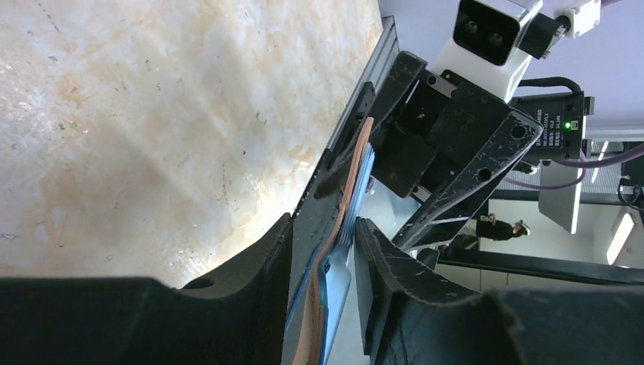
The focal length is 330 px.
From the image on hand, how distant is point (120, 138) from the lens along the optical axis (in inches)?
7.24

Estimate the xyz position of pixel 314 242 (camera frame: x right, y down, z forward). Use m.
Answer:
(-0.016, 0.070, 0.389)

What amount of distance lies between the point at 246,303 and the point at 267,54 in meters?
0.278

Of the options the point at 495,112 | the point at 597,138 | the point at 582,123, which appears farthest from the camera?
the point at 597,138

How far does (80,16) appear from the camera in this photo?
0.535ft

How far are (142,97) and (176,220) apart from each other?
8.0cm

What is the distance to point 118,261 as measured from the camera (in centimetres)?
18.5

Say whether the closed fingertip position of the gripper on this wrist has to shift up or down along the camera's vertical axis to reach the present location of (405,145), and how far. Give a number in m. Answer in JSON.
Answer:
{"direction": "up", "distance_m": 0.048}

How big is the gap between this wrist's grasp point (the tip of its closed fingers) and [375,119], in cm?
10.9

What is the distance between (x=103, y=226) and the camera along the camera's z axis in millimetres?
177

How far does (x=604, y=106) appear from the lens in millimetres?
647

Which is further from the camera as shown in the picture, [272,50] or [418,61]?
[272,50]

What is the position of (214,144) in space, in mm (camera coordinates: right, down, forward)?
(-85, -29, 248)

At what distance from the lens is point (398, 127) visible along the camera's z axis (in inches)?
9.98

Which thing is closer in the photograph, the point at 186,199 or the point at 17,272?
the point at 17,272

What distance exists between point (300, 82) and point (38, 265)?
272 millimetres

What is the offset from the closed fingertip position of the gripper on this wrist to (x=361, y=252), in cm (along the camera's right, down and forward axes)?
(1.3, 0.8, -1.9)

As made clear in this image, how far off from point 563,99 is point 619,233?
5.115m

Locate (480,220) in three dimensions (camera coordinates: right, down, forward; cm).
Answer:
(217.8, 54.5, 465.5)

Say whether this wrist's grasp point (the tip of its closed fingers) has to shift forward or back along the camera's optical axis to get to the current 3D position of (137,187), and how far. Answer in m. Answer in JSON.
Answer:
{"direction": "forward", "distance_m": 0.044}

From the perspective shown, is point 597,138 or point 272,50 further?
point 597,138

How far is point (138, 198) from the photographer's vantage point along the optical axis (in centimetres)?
19.5

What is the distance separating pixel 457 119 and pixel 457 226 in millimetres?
78

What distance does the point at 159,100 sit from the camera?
20.5 centimetres

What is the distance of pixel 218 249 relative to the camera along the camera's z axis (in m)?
0.255

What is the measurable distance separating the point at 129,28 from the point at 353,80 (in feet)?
1.136

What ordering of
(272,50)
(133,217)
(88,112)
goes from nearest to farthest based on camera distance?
1. (88,112)
2. (133,217)
3. (272,50)
